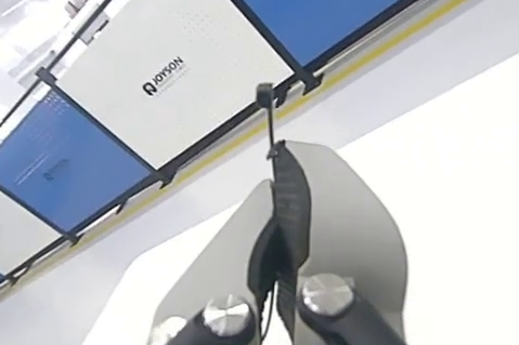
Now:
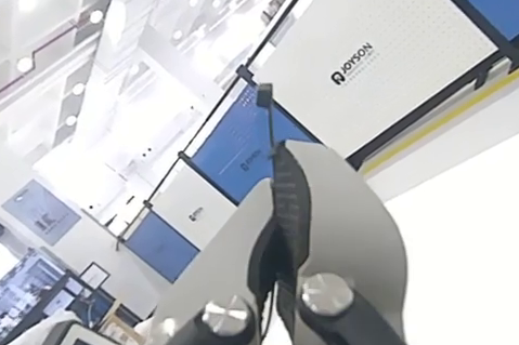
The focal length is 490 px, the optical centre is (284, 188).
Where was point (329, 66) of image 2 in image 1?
[141, 76]
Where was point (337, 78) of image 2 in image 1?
[149, 89]
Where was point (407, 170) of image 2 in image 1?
[213, 185]
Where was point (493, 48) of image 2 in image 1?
[289, 71]
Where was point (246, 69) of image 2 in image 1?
[47, 71]
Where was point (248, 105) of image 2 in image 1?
[55, 107]
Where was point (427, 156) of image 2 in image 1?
[232, 168]
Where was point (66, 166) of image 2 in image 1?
out of view
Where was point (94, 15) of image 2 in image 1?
out of view
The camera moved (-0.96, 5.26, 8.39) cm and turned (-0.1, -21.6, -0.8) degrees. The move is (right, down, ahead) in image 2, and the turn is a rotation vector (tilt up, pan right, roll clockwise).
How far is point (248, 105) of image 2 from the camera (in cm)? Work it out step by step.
Match in image 1: (55, 107)
Lens distortion: small
Corrected for the turn = (55, 107) rotated by (0.1, 21.6, 0.8) degrees = (255, 112)
Parallax in x = 255 - 248 = 7 px, too small to triangulate
Estimated depth ≈ 353.8 cm
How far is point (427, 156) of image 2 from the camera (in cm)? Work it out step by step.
Match in image 1: (232, 168)
Lens distortion: small
Corrected for the turn = (232, 168) rotated by (0.1, 21.6, 0.8) degrees = (421, 167)
Parallax in y = 167 - 156 = 11 px
Pixels from centre = 167 - 188 = -21 px
Depth = (focal length * move down - pixels from centre * move ahead) / parallax = (490 * 5.26 - (-21) * 8.39) / 11 = (2577.4 - (-176.19)) / 11 = 2753.59 / 11 = 250.3 cm
